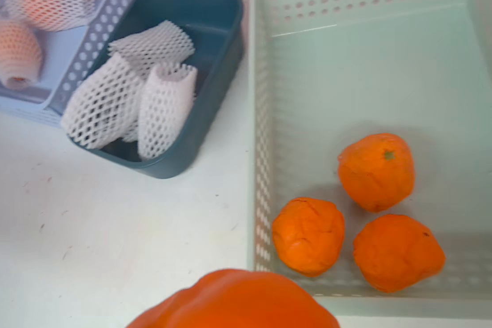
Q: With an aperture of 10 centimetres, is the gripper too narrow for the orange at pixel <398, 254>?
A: no
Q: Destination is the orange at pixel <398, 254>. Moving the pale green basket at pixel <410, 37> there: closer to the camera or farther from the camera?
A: closer
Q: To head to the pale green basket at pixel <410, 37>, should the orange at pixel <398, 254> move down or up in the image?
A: up
